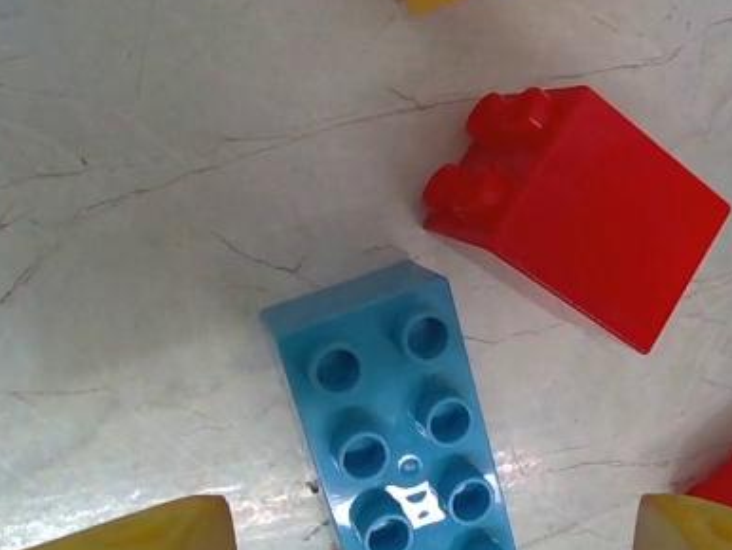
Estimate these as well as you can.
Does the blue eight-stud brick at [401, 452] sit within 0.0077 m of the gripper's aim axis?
nope
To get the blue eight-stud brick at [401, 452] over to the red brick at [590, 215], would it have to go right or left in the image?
right
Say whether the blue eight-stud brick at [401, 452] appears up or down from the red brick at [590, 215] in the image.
down
